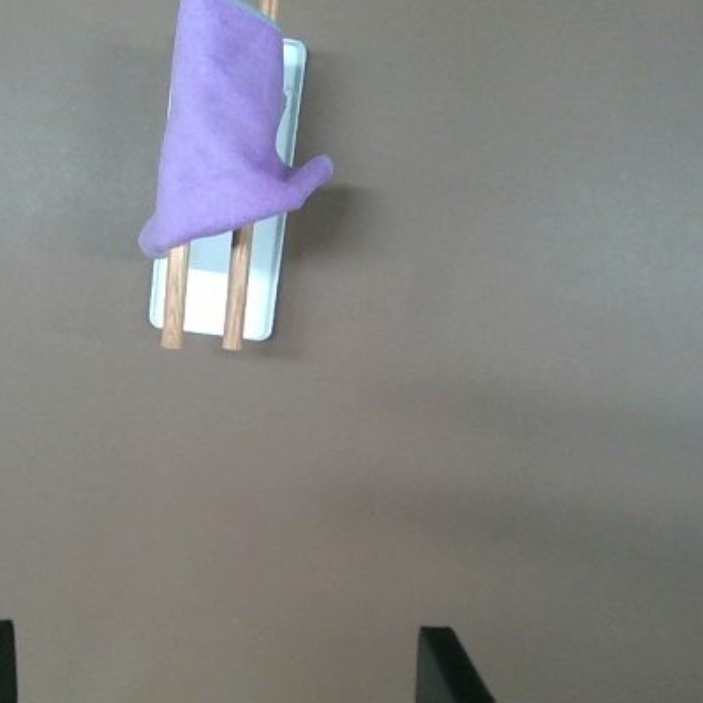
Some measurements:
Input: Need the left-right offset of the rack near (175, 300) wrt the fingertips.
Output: 1.9 in to the left
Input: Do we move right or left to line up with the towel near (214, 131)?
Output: Left
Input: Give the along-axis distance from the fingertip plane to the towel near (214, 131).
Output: 10.9 in
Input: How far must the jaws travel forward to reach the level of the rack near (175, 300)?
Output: 12.1 in
